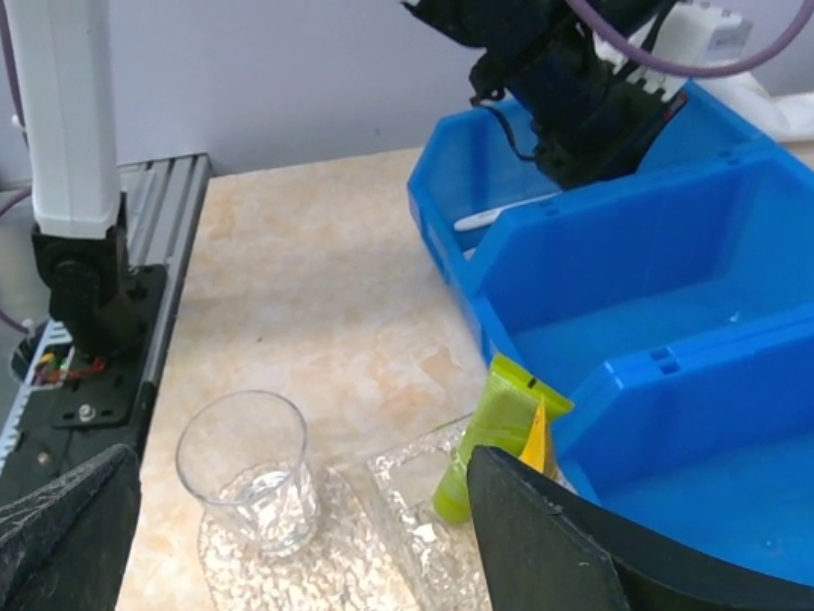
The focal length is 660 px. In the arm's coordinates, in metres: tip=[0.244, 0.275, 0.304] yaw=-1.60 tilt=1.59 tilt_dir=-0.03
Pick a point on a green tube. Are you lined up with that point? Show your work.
Green tube: at (500, 425)
Going straight down, the gripper lands: below the picture
Error right in the picture ≈ 0.075 m
Error up in the picture ≈ 0.125 m
Picture right, in the arm's axes = (cos(yaw), sin(yaw)) = (cos(-1.60), sin(-1.60)) = (-0.029, -1.000)
Picture up, in the arm's axes = (-sin(yaw), cos(yaw)) = (1.000, -0.029)
Move = error right * picture right + error up * picture up = 0.075 * (-0.029, -1.000) + 0.125 * (1.000, -0.029) = (0.123, -0.079) m
New position = tip + move = (0.244, 0.275) + (0.123, -0.079) = (0.367, 0.196) m
Distance to move = sqrt(0.123^2 + (-0.079)^2) = 0.146 m
Lined up (within 0.02 m)? 0.146 >= 0.02, so no
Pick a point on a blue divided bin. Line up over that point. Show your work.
Blue divided bin: at (629, 269)
Going straight down, the gripper lands: below the picture
Error right in the picture ≈ 0.210 m
Error up in the picture ≈ 0.310 m
Picture right, in the arm's axes = (cos(yaw), sin(yaw)) = (cos(-1.60), sin(-1.60)) = (-0.029, -1.000)
Picture up, in the arm's axes = (-sin(yaw), cos(yaw)) = (1.000, -0.029)
Move = error right * picture right + error up * picture up = 0.210 * (-0.029, -1.000) + 0.310 * (1.000, -0.029) = (0.304, -0.219) m
New position = tip + move = (0.244, 0.275) + (0.304, -0.219) = (0.548, 0.056) m
Distance to move = sqrt(0.304^2 + (-0.219)^2) = 0.375 m
Already lined up (within 0.02 m)? 0.375 >= 0.02, so no
